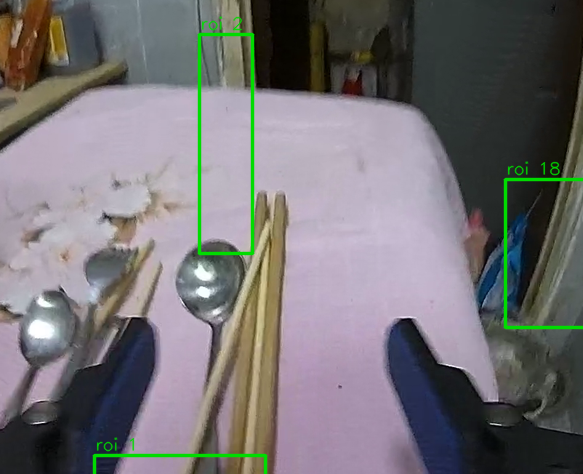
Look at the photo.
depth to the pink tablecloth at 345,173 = 35.9 cm
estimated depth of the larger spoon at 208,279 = 23.9 cm
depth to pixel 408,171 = 36.0 cm
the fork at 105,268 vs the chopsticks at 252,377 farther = the fork
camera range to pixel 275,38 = 146.7 cm
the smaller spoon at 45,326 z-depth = 21.5 cm
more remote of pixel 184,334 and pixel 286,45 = pixel 286,45
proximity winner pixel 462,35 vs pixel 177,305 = pixel 177,305
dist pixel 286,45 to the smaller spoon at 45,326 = 146.9 cm
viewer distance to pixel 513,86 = 105.2 cm
